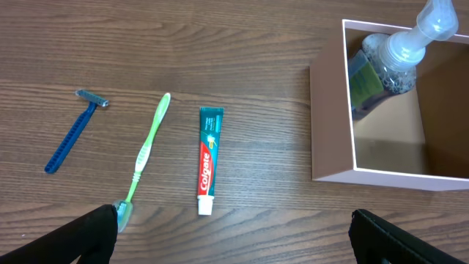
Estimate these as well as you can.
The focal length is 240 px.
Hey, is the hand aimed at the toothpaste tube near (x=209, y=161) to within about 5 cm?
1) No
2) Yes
1
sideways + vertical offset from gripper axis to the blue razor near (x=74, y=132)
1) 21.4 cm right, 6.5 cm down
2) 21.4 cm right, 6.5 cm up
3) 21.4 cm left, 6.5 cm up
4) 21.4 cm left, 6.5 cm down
4
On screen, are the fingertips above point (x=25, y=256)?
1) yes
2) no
1
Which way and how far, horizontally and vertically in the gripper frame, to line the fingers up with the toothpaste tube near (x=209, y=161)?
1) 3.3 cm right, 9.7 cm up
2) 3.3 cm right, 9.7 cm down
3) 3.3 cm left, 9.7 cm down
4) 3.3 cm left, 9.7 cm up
3
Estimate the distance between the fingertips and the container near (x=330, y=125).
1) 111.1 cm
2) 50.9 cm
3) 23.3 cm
3
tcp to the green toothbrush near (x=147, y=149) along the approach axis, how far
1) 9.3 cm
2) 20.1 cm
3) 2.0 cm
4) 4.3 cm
2
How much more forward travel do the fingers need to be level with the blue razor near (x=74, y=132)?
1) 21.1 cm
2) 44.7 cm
1
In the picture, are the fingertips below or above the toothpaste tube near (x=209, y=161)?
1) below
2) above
1
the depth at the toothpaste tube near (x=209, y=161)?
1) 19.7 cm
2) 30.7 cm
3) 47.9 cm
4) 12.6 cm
2
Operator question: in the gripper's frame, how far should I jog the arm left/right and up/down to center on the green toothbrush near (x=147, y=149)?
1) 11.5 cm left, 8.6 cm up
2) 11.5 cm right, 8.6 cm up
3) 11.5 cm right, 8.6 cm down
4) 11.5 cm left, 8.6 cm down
4
